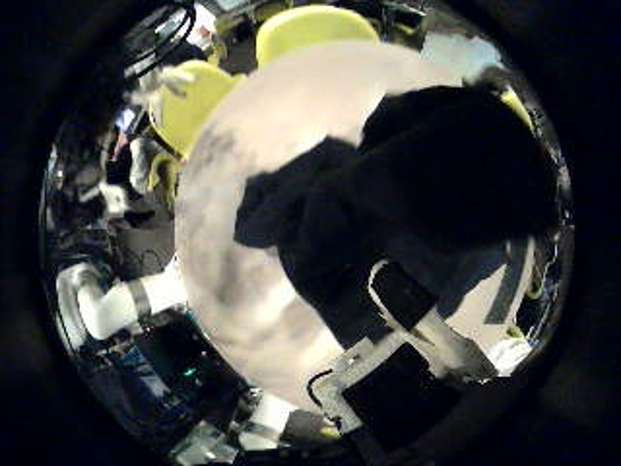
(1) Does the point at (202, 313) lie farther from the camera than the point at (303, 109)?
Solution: Yes.
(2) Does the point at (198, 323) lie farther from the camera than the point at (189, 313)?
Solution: No.
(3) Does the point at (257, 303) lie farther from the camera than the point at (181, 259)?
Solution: No.
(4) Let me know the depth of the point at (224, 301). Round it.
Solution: Approx. 9 inches.
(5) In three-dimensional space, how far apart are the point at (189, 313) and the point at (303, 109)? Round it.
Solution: Approx. 23 inches.
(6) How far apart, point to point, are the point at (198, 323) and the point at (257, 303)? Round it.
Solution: Approx. 7 inches.
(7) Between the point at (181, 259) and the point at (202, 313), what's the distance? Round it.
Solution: Approx. 5 inches.
